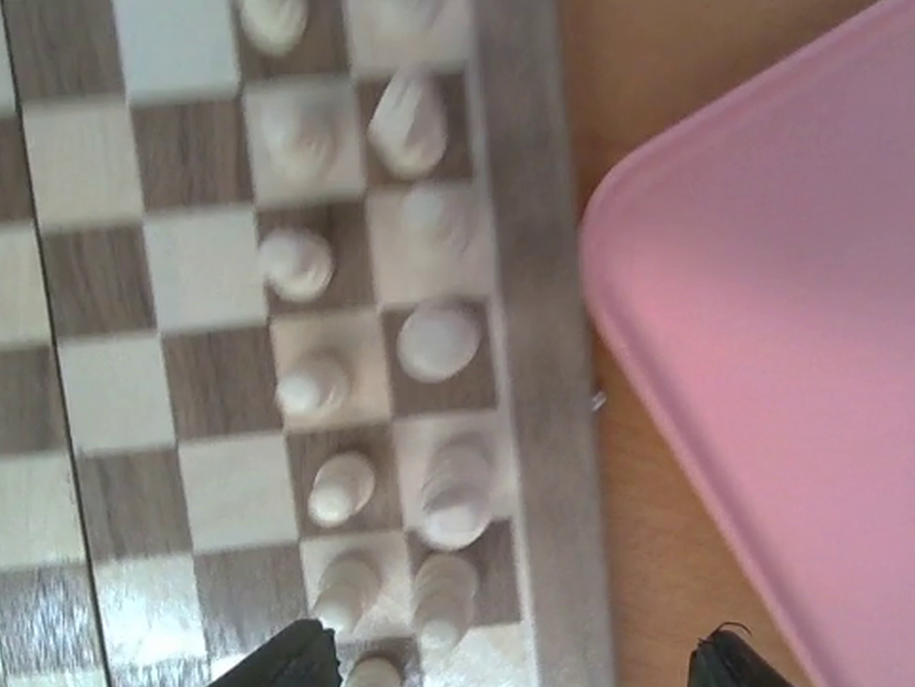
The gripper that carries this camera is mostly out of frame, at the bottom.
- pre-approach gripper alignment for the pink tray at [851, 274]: right: 100 mm / up: 10 mm
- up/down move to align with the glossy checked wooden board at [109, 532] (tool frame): down: 48 mm
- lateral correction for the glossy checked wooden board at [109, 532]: left
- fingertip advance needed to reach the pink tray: 154 mm
